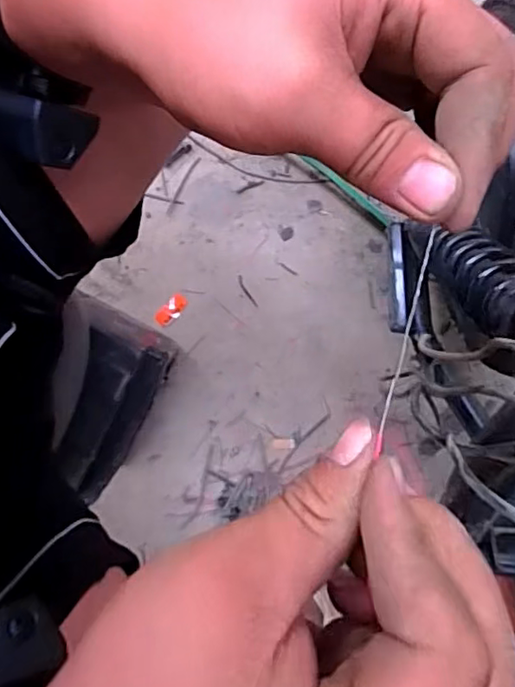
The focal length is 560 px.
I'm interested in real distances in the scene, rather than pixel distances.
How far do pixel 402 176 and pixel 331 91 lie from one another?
0.104 feet

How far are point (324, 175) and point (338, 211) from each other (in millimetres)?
59

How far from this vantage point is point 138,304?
0.829m

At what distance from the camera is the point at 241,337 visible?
2.684 ft

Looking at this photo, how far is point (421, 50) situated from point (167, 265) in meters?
0.710

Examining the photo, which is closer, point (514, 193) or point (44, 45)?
point (44, 45)

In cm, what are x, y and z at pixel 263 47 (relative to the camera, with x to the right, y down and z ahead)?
(0.1, -7.9, 13.1)

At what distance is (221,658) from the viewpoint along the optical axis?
152mm

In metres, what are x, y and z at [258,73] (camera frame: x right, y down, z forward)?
(0.000, -0.072, 0.132)

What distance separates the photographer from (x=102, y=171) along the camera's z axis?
0.353 m

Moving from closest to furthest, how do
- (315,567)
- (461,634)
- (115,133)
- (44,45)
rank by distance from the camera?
(461,634) < (315,567) < (44,45) < (115,133)

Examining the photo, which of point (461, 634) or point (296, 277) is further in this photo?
point (296, 277)

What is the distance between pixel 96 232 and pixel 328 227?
46.1cm

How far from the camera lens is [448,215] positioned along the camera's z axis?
14.4cm

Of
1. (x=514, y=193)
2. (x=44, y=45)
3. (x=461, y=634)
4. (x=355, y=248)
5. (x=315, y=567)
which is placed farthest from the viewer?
(x=355, y=248)

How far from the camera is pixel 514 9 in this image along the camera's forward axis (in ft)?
1.376

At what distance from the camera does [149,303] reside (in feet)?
2.713

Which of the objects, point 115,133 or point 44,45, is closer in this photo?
point 44,45

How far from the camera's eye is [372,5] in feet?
0.433

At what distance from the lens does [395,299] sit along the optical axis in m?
0.530

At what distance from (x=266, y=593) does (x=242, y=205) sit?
700 millimetres

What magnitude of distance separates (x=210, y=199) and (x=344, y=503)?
694mm

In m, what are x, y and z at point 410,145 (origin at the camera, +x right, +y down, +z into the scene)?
(0.043, -0.058, 0.145)
